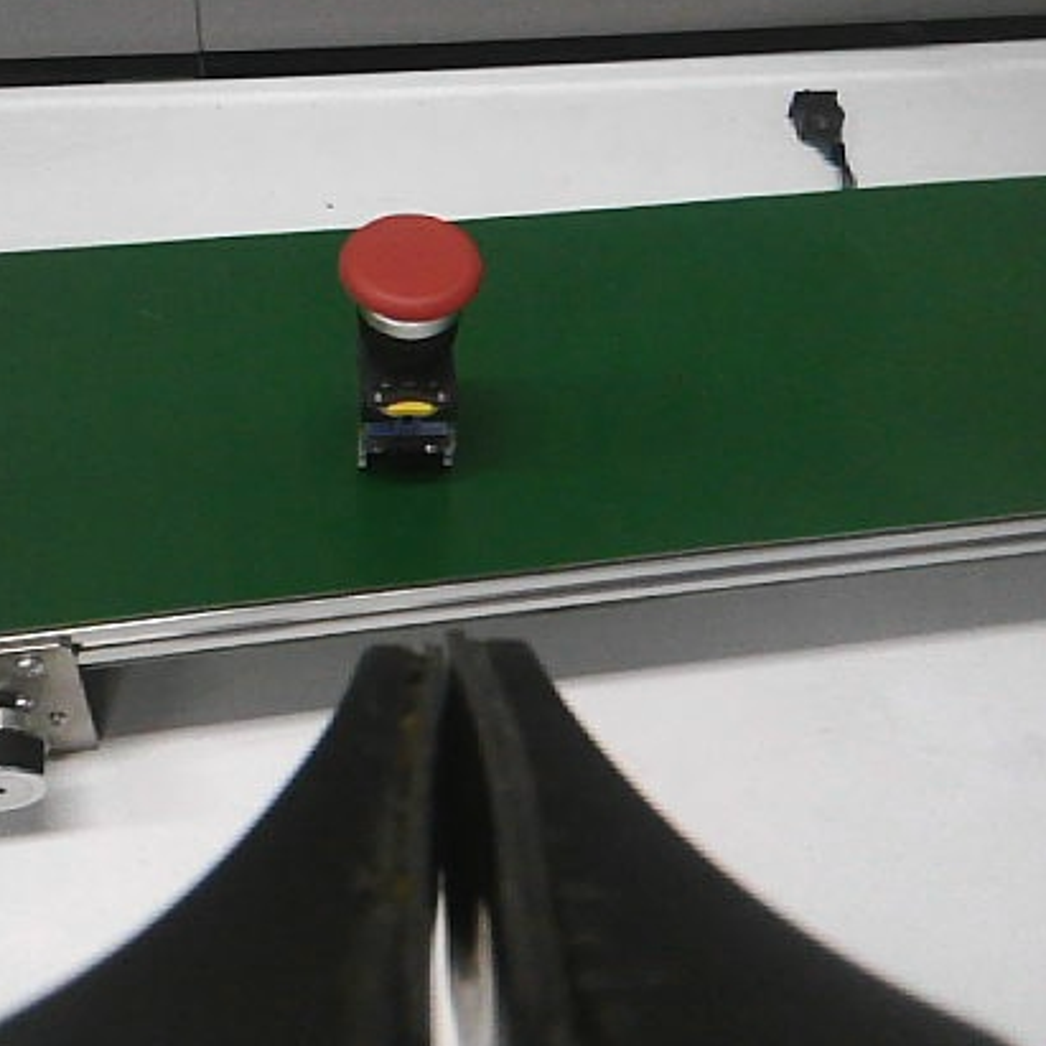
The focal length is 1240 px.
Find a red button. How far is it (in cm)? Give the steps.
Position in the image: (413, 268)
Endpoints: (339, 267), (482, 267)
Size in the image = 482 - 339 = 143 px
Real size ≈ 3.7 cm
Distance from the camera = focal length * real size / size in the image = 1240 * 3.7 / 143 = 32.1 cm
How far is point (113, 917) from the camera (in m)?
0.363
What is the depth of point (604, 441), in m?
0.393
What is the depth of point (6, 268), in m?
0.422
